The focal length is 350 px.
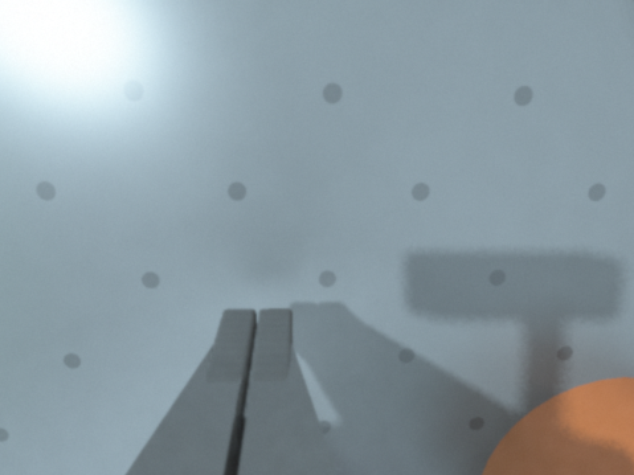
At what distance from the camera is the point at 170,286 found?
0.128 meters

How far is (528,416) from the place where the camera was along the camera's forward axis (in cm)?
15.5

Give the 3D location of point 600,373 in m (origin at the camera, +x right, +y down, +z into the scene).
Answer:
(0.117, 0.057, 0.154)

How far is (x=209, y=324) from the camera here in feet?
0.435

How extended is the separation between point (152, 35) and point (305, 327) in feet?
0.371

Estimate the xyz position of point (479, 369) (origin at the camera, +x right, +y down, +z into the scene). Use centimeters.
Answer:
(6.6, 5.4, 14.8)

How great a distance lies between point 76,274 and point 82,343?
0.028 m

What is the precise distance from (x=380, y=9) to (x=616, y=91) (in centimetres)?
8.6

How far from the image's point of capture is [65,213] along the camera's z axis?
118 mm

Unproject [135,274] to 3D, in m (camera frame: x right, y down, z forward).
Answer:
(-0.067, 0.014, 0.126)

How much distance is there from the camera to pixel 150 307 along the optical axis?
5.07 inches

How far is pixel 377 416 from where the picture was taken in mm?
149

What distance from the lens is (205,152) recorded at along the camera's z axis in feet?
0.389

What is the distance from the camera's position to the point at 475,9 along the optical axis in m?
0.117

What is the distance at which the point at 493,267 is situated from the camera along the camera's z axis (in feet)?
0.455

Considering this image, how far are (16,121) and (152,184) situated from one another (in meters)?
0.047

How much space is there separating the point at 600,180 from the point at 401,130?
0.250 ft
